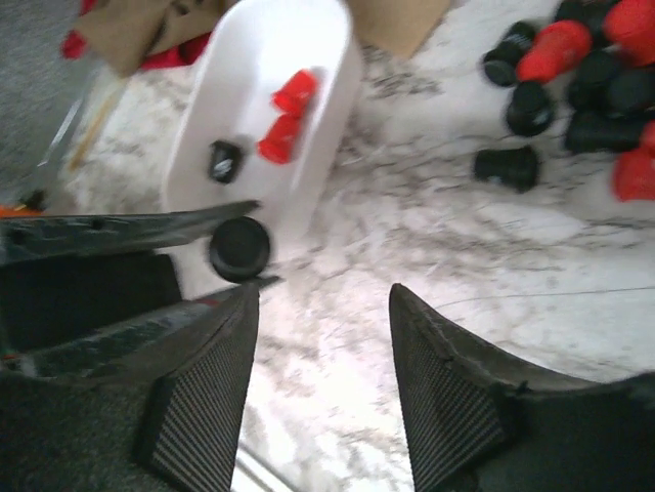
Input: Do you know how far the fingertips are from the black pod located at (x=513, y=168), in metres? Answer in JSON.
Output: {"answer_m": 0.214}
